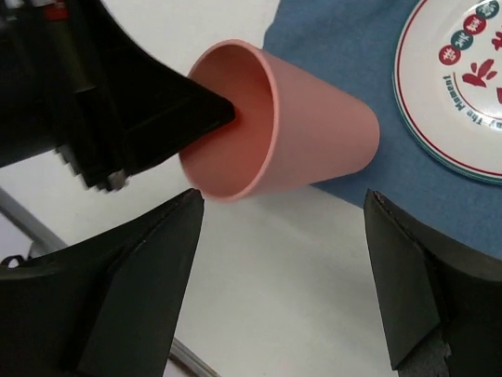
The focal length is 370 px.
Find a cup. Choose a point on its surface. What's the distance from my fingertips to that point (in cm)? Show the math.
Where the fingertips would meet: pixel (282, 199), depth: about 14.9 cm
Cup: pixel (288, 140), depth: about 18.4 cm
Forward = object depth - fingertip depth = 18.4 - 14.9 = 3.5 cm
Right of the fingertips: about 0.2 cm
Down from the fingertips: about -2.6 cm
Total distance = sqrt(forward^2 + right^2 + down^2) = sqrt(3.5^2 + 0.2^2 + (-2.6)^2) = 4.4 cm
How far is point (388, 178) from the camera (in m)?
0.34
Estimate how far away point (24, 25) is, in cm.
13.6
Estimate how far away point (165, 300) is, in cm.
11.0
